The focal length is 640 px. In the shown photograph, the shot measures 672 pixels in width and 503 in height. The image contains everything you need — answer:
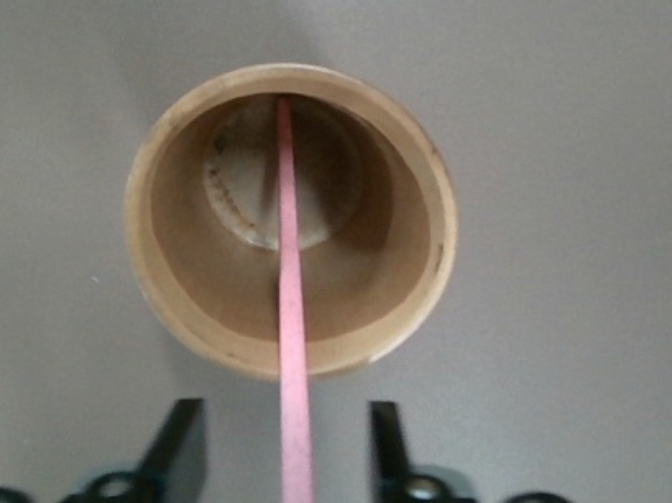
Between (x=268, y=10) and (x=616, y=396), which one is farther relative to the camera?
(x=616, y=396)

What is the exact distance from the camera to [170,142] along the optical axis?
150mm

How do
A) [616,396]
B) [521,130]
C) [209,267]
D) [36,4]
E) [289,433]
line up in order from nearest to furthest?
[289,433] → [209,267] → [36,4] → [521,130] → [616,396]

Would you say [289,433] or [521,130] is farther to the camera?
[521,130]

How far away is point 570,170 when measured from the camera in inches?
11.38

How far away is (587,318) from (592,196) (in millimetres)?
59

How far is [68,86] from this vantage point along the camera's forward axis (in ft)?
0.842

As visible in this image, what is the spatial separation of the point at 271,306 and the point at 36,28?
0.514 ft

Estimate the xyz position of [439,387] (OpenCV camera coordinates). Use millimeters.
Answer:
(49, 64, 308)

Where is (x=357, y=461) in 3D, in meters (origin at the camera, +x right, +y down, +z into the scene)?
(0.010, 0.100, 0.312)

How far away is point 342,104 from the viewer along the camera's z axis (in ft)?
0.499

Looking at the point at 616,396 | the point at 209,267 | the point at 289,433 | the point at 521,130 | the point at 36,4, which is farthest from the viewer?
the point at 616,396

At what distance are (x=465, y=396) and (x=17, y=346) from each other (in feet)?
0.677

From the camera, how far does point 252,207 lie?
0.265m

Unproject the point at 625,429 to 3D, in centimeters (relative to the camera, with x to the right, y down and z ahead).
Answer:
(14.5, 8.9, 32.5)

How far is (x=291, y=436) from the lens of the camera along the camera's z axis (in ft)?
0.459

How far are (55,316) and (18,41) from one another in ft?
0.383

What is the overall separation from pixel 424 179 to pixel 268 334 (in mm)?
58

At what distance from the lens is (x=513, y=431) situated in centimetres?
31.8

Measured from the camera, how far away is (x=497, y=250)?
294 mm

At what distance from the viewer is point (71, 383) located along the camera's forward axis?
0.943 feet

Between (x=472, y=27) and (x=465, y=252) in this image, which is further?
(x=465, y=252)

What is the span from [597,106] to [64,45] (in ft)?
0.760
